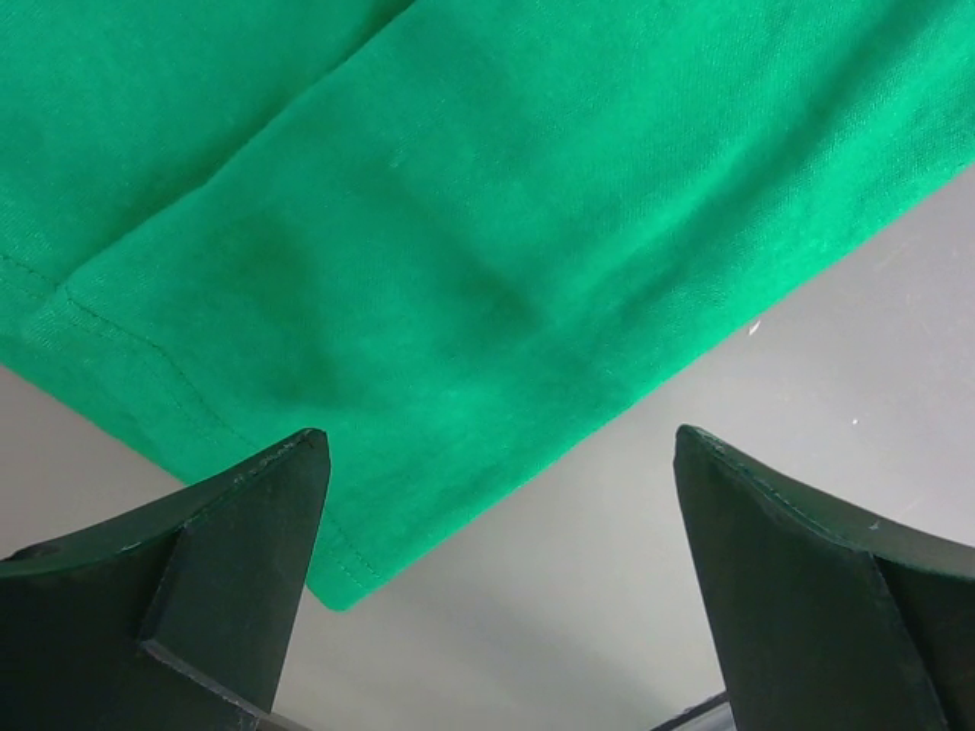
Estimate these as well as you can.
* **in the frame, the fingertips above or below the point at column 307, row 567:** Above
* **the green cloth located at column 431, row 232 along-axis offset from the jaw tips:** 0.037 m
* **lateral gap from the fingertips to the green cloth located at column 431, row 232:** Left by 0.017 m
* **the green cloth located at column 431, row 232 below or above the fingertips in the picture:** Above
